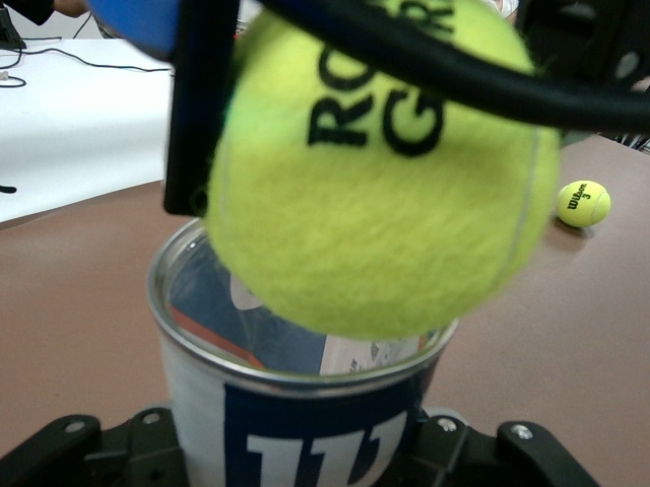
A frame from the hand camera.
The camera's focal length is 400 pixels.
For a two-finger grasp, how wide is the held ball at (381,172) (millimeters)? I'd estimate 60 mm.
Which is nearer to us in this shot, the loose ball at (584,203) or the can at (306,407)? The can is nearer.
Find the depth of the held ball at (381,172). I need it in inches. 2.6 in, roughly.
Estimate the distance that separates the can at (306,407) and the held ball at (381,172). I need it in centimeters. Estimated: 4.7 cm.
